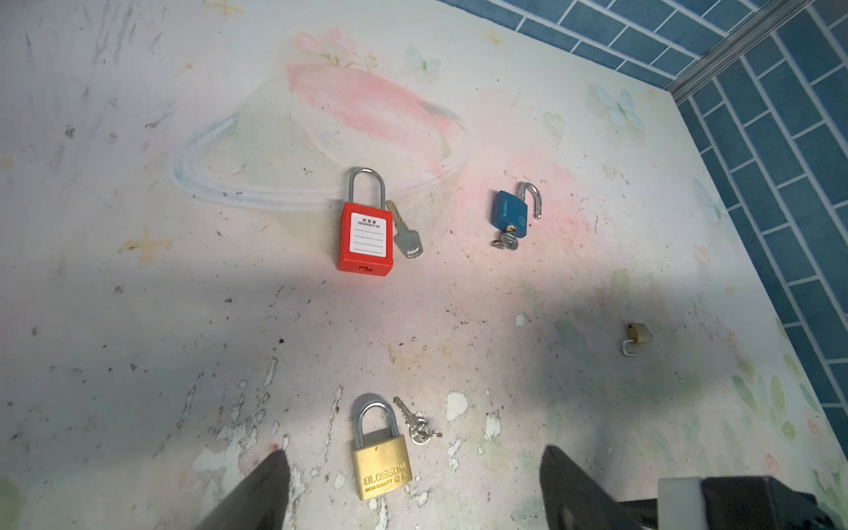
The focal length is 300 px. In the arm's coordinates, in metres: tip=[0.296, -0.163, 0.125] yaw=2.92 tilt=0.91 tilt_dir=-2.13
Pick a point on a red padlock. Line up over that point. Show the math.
Red padlock: at (365, 239)
Going straight down, the gripper lands at: (339, 438)
Gap right in the picture: about 0.004 m
Gap up in the picture: about 0.126 m
Picture right, in the arm's axes = (cos(yaw), sin(yaw)) = (cos(2.92), sin(2.92)) = (-0.976, 0.220)
Picture up, in the arm's axes = (-sin(yaw), cos(yaw)) = (-0.220, -0.976)
Move = gap right * picture right + gap up * picture up = 0.004 * (-0.976, 0.220) + 0.126 * (-0.220, -0.976) = (-0.032, -0.122) m
Target = tip + move = (0.296, -0.163) + (-0.032, -0.122) = (0.264, -0.285) m
Distance to move = sqrt((-0.032)^2 + (-0.122)^2) = 0.126 m
Already lined up (within 0.02 m)? 0.126 >= 0.02, so no
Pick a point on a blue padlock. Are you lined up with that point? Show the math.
Blue padlock: at (510, 213)
Going straight down, the gripper lands at: (339, 438)
Gap right in the picture: about 0.150 m
Gap up in the picture: about 0.186 m
Picture right, in the arm's axes = (cos(yaw), sin(yaw)) = (cos(2.92), sin(2.92)) = (-0.976, 0.220)
Picture up, in the arm's axes = (-sin(yaw), cos(yaw)) = (-0.220, -0.976)
Move = gap right * picture right + gap up * picture up = 0.150 * (-0.976, 0.220) + 0.186 * (-0.220, -0.976) = (-0.187, -0.149) m
Target = tip + move = (0.296, -0.163) + (-0.187, -0.149) = (0.109, -0.312) m
Distance to move = sqrt((-0.187)^2 + (-0.149)^2) = 0.239 m
Lined up (within 0.02 m)? 0.239 >= 0.02, so no
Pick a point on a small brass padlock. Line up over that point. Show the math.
Small brass padlock: at (637, 335)
Going straight down, the gripper lands at: (339, 438)
Gap right in the picture: about 0.309 m
Gap up in the picture: about 0.085 m
Picture right, in the arm's axes = (cos(yaw), sin(yaw)) = (cos(2.92), sin(2.92)) = (-0.976, 0.220)
Picture up, in the arm's axes = (-sin(yaw), cos(yaw)) = (-0.220, -0.976)
Move = gap right * picture right + gap up * picture up = 0.309 * (-0.976, 0.220) + 0.085 * (-0.220, -0.976) = (-0.320, -0.015) m
Target = tip + move = (0.296, -0.163) + (-0.320, -0.015) = (-0.024, -0.178) m
Distance to move = sqrt((-0.320)^2 + (-0.015)^2) = 0.320 m
Already lined up (within 0.02 m)? 0.320 >= 0.02, so no
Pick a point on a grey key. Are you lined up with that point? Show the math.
Grey key: at (406, 239)
Going straight down, the gripper lands at: (339, 438)
Gap right in the picture: about 0.044 m
Gap up in the picture: about 0.144 m
Picture right, in the arm's axes = (cos(yaw), sin(yaw)) = (cos(2.92), sin(2.92)) = (-0.976, 0.220)
Picture up, in the arm's axes = (-sin(yaw), cos(yaw)) = (-0.220, -0.976)
Move = gap right * picture right + gap up * picture up = 0.044 * (-0.976, 0.220) + 0.144 * (-0.220, -0.976) = (-0.075, -0.131) m
Target = tip + move = (0.296, -0.163) + (-0.075, -0.131) = (0.221, -0.294) m
Distance to move = sqrt((-0.075)^2 + (-0.131)^2) = 0.151 m
Lined up (within 0.02 m)? 0.151 >= 0.02, so no
